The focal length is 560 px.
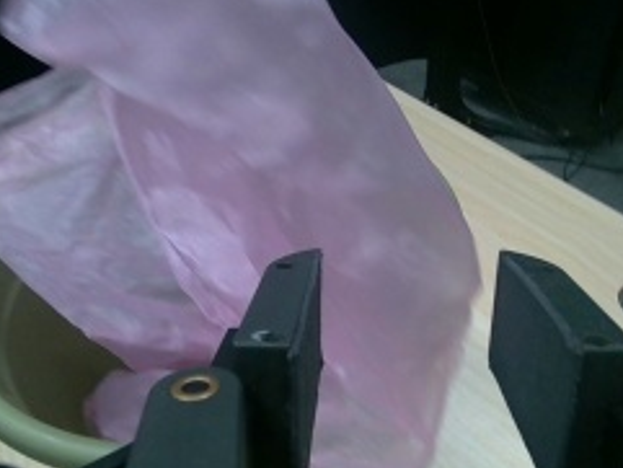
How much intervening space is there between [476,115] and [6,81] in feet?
4.490

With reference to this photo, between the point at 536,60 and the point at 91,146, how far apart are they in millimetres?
1678

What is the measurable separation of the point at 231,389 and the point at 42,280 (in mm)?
188

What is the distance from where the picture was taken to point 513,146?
181.5 centimetres

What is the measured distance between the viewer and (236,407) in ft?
0.210

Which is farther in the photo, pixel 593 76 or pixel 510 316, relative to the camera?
pixel 593 76

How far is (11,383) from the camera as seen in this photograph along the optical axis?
9.34 inches

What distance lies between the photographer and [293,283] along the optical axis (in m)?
0.090

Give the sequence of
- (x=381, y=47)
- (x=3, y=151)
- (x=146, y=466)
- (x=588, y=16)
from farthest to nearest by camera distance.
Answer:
(x=381, y=47) > (x=588, y=16) > (x=3, y=151) > (x=146, y=466)

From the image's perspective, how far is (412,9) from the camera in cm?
174.1

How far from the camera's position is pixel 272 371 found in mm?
71

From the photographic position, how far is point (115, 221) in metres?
0.253

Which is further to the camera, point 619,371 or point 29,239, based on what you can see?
point 29,239

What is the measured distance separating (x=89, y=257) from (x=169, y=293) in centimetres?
3.9

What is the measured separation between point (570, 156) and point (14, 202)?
180.3cm

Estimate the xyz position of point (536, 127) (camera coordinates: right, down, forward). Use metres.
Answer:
(0.741, -0.349, 1.808)

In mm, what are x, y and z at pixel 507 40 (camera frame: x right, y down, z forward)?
(609, -599, 1712)

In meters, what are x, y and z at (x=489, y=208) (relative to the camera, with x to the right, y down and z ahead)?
(0.178, -0.026, 0.549)

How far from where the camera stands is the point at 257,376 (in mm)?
72

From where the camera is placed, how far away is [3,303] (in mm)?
261

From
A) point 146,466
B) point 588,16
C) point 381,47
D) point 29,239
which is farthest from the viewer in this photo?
point 381,47

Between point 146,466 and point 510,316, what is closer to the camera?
point 146,466
